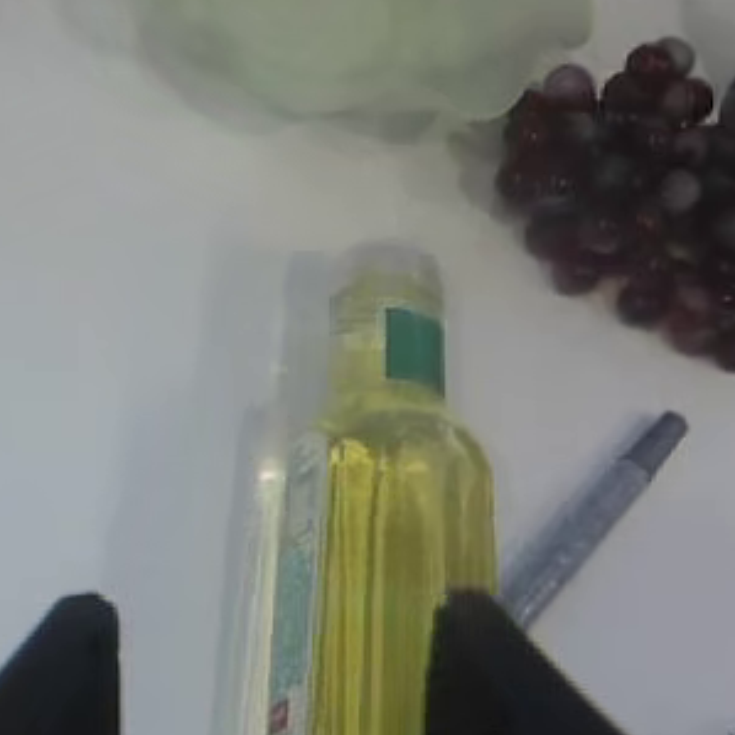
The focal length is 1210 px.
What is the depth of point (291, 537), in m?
0.377
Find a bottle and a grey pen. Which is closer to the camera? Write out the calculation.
Bottle: at (387, 532), depth ≈ 35.7 cm
Grey pen: at (566, 544), depth ≈ 43.3 cm
Comparison: 35.7 < 43.3
Closer: bottle
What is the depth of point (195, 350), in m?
0.435
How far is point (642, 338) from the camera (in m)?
0.498
